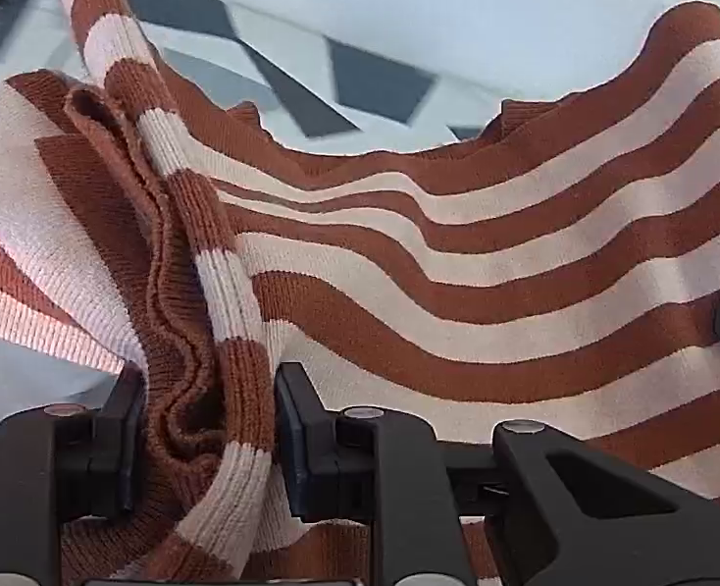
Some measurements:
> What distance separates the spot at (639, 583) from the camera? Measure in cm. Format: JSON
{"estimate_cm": 6.6}
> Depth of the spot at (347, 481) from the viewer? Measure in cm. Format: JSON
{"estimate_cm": 10.0}
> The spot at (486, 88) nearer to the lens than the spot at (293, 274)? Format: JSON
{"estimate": false}
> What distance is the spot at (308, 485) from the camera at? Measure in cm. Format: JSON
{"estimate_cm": 10.0}
